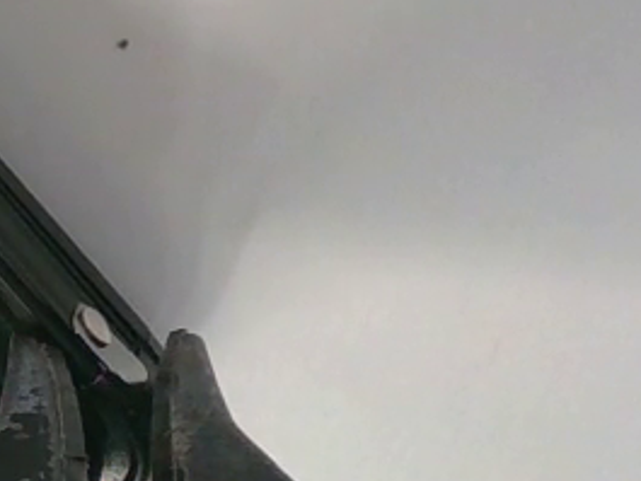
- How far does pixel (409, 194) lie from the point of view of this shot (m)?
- 0.163 m.
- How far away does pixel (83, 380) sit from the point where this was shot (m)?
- 0.117 m.
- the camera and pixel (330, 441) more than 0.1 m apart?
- Yep.
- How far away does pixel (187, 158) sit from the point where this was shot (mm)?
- 160 mm.
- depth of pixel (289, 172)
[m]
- 0.162 m.
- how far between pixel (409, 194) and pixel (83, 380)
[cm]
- 6.6 cm.
